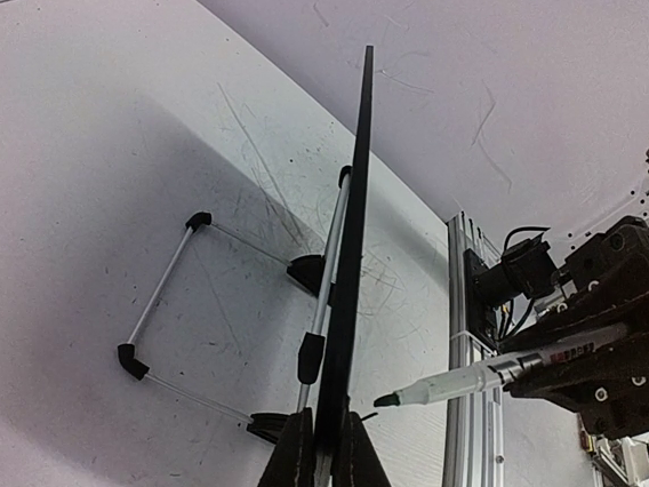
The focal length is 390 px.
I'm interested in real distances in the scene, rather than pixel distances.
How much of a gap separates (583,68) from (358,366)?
0.60m

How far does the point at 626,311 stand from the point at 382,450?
0.869ft

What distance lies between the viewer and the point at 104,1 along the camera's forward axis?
394 mm

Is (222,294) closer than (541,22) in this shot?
Yes

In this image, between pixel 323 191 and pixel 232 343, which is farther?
pixel 323 191

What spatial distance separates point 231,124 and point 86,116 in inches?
7.04

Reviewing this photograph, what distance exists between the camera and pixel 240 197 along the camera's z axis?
0.38 metres

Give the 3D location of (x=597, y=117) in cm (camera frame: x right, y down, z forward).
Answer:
(48.7, -22.0, 55.1)

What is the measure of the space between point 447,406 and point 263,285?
26.6cm

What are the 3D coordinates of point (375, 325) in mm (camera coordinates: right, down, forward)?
(55, 89, 416)

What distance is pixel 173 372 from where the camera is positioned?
9.57 inches

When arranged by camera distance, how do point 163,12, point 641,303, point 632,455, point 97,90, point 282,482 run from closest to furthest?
point 282,482 < point 641,303 < point 97,90 < point 163,12 < point 632,455

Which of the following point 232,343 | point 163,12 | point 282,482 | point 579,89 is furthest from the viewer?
point 579,89

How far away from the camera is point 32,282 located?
0.665 feet

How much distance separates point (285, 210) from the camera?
1.367 ft

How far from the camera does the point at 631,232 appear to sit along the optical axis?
0.14m

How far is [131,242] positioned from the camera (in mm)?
273

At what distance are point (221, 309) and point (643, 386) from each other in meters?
0.28

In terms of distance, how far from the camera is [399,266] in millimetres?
515

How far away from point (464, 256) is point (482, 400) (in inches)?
10.39

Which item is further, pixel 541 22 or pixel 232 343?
pixel 541 22

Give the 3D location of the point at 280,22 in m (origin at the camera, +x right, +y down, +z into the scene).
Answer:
(-0.076, -0.376, 0.588)

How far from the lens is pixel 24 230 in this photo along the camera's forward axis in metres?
0.21
